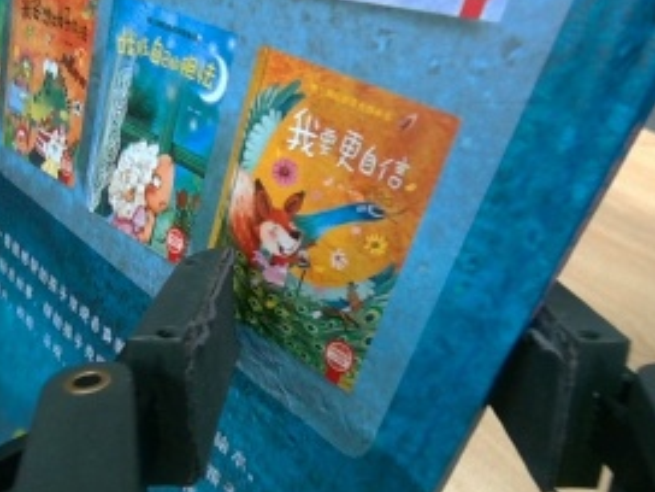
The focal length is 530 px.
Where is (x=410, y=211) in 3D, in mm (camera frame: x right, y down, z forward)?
(12, -5, 79)

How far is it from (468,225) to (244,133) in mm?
44

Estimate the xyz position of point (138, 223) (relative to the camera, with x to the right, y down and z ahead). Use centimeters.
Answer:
(-4.6, -0.6, 12.5)

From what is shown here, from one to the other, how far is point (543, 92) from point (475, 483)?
21.8cm

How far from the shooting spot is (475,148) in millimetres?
72

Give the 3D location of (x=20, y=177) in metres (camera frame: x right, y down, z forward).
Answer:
(-0.099, -0.022, 0.165)

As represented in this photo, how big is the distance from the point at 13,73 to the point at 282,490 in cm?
14.7

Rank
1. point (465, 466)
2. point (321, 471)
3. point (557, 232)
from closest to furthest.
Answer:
point (557, 232)
point (321, 471)
point (465, 466)

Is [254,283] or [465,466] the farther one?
[465,466]

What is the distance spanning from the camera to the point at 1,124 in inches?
6.58

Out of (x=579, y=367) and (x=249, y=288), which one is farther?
(x=249, y=288)

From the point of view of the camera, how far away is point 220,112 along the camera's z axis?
9.7cm

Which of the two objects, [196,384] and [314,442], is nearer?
[196,384]

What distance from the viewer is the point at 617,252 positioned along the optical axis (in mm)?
326

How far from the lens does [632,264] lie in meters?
0.320

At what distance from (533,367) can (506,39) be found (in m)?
0.045

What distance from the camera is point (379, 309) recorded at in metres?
0.083

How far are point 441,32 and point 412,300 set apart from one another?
38mm

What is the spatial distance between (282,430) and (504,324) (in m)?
0.047

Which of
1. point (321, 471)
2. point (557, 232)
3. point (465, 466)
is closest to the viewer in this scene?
point (557, 232)

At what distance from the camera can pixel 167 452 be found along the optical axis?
7.0 cm

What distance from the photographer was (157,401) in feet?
0.226

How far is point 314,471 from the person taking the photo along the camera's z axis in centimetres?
9.4
